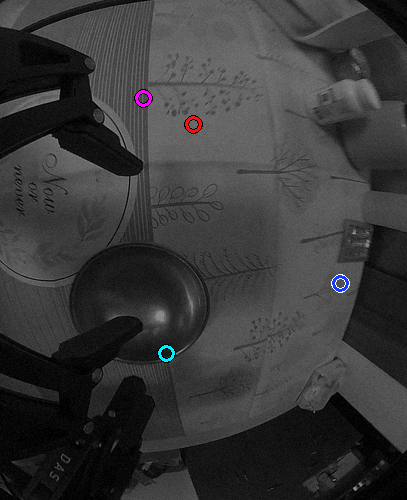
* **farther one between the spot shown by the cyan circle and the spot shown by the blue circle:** the spot shown by the blue circle
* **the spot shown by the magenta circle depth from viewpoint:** 14.9 cm
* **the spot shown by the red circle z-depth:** 17.0 cm
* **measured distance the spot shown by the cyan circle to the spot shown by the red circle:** 21.2 cm
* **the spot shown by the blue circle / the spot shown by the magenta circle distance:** 39.0 cm
